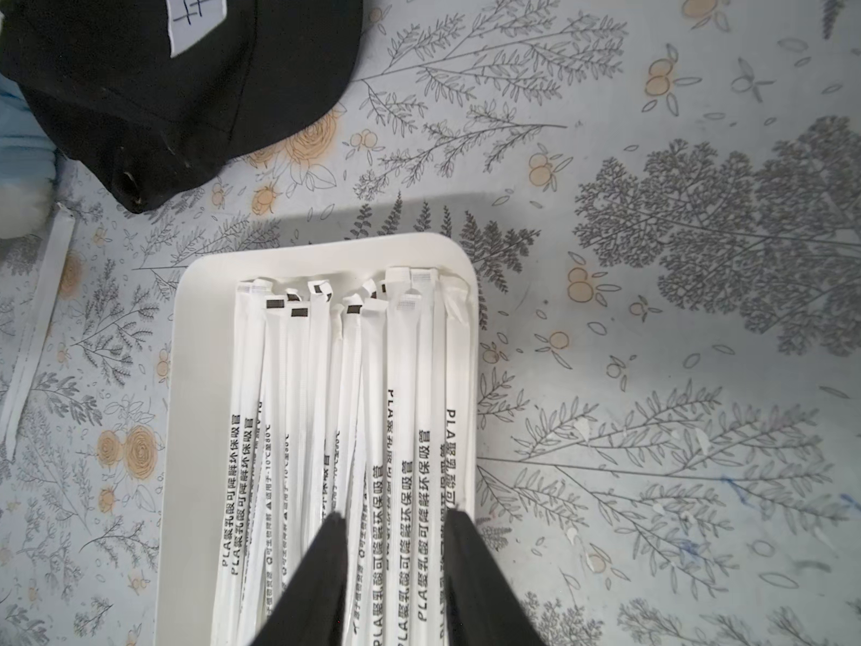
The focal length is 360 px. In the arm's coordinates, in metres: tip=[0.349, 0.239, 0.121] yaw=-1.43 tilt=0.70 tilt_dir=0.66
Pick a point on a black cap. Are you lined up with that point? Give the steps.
Black cap: pixel (153, 115)
Going straight down, the gripper lands at: (471, 456)
Offset right in the picture ≈ -0.177 m
Offset up in the picture ≈ 0.182 m
Picture right, in the arm's axes = (cos(yaw), sin(yaw)) = (cos(-1.43), sin(-1.43)) = (0.140, -0.990)
Picture up, in the arm's axes = (-sin(yaw), cos(yaw)) = (0.990, 0.140)
Move = offset right × picture right + offset up × picture up = -0.177 × (0.140, -0.990) + 0.182 × (0.990, 0.140) = (0.155, 0.201) m
New position = tip + move = (0.349, 0.239) + (0.155, 0.201) = (0.504, 0.440) m
Distance to move = √(0.155² + 0.201²) = 0.254 m
Lined up (within 0.02 m)? 0.254 ≥ 0.02, so no
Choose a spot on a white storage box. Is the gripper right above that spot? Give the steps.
White storage box: pixel (344, 262)
Going straight down, the gripper lands at: (471, 456)
Offset right in the picture ≈ -0.063 m
Offset up in the picture ≈ 0.095 m
Picture right, in the arm's axes = (cos(yaw), sin(yaw)) = (cos(-1.43), sin(-1.43)) = (0.140, -0.990)
Picture up, in the arm's axes = (-sin(yaw), cos(yaw)) = (0.990, 0.140)
Move = offset right × picture right + offset up × picture up = -0.063 × (0.140, -0.990) + 0.095 × (0.990, 0.140) = (0.085, 0.076) m
New position = tip + move = (0.349, 0.239) + (0.085, 0.076) = (0.434, 0.315) m
Distance to move = √(0.085² + 0.076²) = 0.114 m
Lined up (within 0.02 m)? 0.114 ≥ 0.02, so no
